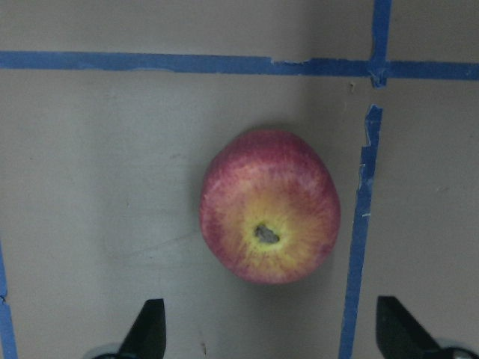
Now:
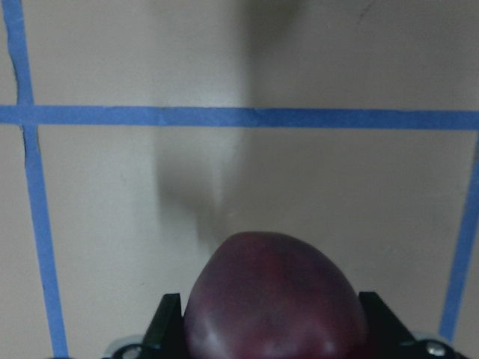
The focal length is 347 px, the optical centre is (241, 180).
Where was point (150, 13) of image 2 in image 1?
out of view
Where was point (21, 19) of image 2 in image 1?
out of view
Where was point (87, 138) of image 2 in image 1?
out of view
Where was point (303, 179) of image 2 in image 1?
out of view
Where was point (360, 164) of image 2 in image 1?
out of view
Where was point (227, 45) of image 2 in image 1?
out of view
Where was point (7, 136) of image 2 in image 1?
out of view
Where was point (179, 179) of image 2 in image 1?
out of view
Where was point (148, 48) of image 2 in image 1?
out of view
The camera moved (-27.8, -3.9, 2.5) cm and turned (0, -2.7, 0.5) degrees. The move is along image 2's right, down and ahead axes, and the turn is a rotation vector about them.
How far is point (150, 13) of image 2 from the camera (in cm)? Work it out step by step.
Same point in image 1: out of view, so can't triangulate
Estimated depth ≈ 16.7 cm
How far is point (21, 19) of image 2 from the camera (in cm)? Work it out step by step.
Same point in image 1: out of view, so can't triangulate
Estimated depth ≈ 16.8 cm
